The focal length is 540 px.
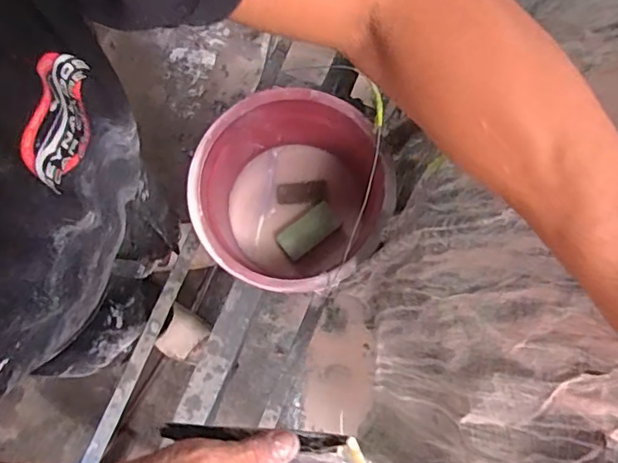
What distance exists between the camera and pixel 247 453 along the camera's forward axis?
352 mm

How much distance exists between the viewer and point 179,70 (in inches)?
57.02

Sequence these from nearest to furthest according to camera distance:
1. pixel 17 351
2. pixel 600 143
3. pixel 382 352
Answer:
pixel 600 143, pixel 17 351, pixel 382 352

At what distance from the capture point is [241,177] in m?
0.88

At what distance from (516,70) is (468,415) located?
345 millimetres

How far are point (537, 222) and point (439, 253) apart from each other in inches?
9.30

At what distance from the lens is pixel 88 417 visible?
1.24 meters

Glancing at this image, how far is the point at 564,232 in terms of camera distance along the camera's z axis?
267mm

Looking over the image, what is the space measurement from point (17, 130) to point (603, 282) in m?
0.29

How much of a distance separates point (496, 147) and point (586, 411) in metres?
0.23

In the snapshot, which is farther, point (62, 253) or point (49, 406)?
point (49, 406)

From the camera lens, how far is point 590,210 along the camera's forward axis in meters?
0.26

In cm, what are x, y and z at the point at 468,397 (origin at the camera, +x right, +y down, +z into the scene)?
(14.5, 15.0, 49.1)

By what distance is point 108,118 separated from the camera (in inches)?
14.76

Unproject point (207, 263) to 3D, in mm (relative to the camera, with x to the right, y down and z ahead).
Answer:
(-257, 81, 1371)

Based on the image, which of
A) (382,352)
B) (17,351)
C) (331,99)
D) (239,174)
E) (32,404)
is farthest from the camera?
(32,404)

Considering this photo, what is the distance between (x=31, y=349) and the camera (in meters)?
0.39

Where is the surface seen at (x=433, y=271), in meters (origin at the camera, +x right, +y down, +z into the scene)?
(0.119, 0.039, 0.519)

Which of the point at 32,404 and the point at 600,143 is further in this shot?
the point at 32,404

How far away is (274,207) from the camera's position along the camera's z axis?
0.87m

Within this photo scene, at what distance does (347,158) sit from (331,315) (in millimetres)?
617

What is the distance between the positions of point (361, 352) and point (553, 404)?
0.97m

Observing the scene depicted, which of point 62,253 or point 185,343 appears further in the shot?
point 185,343
